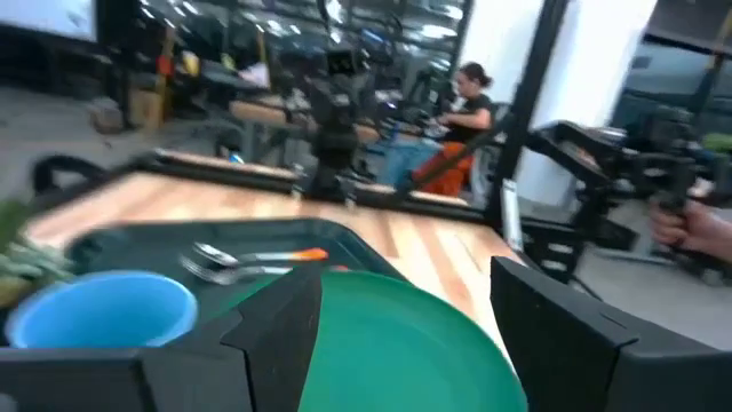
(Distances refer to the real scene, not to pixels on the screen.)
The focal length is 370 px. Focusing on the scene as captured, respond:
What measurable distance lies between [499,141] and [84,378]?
32.05 inches

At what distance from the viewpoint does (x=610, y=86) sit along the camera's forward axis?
4.100 m

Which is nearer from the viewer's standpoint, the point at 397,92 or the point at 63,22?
the point at 397,92

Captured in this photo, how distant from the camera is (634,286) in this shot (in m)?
3.126

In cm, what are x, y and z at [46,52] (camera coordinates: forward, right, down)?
(386.4, -340.5, -165.5)

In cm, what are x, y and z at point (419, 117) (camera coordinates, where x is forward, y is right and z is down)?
(249.6, 33.4, -61.9)

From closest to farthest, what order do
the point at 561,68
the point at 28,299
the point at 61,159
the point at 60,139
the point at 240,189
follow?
the point at 28,299 < the point at 61,159 < the point at 240,189 < the point at 60,139 < the point at 561,68

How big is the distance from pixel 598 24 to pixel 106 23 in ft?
16.456

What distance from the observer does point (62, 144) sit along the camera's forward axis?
289.7 centimetres

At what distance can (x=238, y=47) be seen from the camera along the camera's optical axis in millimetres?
3709

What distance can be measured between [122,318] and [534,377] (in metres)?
0.248

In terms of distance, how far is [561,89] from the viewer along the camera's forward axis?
4244mm

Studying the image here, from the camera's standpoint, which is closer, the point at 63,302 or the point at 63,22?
the point at 63,302

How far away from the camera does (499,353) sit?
346 mm

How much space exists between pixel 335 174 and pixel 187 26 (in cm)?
367.7

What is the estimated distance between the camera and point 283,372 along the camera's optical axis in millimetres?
74

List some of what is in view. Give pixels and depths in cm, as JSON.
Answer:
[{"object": "cup", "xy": [103, 309], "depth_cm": 22.5}]

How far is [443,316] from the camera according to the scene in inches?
15.86
